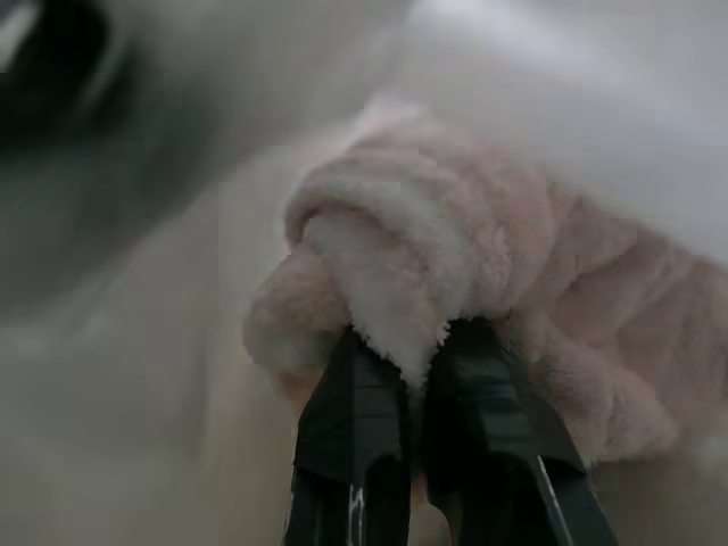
- depth reading for the fluffy cream towel at (456, 262) (millimeters): 68
- depth at the spot at (381, 393) (millimeters): 61
- the spot at (436, 137) distance to camera (millimeters): 85
